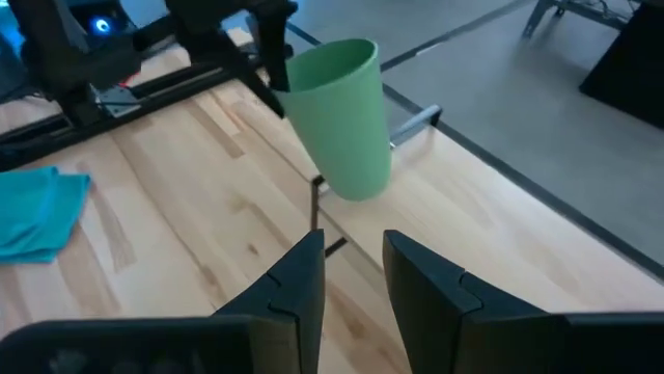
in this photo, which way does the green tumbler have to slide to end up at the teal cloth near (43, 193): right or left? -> left
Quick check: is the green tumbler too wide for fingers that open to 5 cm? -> yes
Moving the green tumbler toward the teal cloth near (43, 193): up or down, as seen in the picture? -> down
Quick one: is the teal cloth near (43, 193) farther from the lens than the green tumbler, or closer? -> farther
